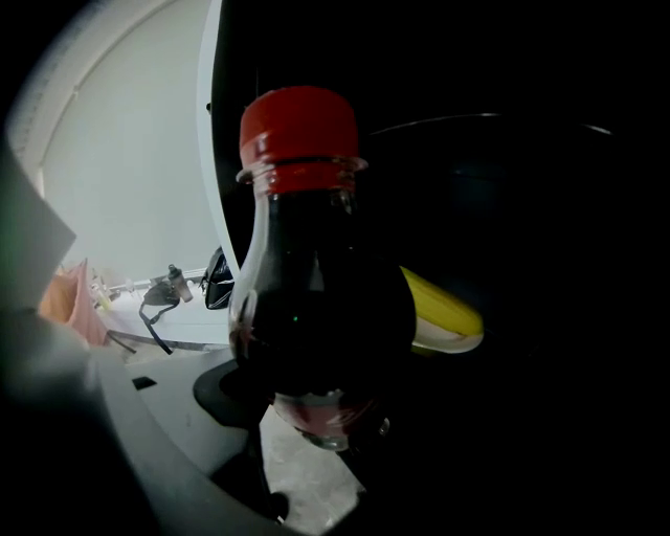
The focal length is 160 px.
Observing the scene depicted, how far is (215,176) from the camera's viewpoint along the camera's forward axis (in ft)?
0.34

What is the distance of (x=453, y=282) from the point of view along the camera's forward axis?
239mm

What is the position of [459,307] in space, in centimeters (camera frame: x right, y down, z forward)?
(15.5, 5.2, 16.5)

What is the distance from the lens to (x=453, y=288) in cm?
24.0

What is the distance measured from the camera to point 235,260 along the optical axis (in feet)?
0.47

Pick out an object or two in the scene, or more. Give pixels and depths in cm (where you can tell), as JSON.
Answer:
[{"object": "red cap", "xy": [298, 131]}, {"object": "yellow-rimmed dish", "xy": [445, 315], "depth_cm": 17.3}]

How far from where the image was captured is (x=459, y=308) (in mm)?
165

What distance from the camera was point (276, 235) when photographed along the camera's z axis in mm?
67

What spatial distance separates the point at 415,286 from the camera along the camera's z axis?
0.20 meters

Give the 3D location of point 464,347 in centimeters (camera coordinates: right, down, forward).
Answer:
(15.4, 9.7, 14.6)

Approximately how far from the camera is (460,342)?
152mm
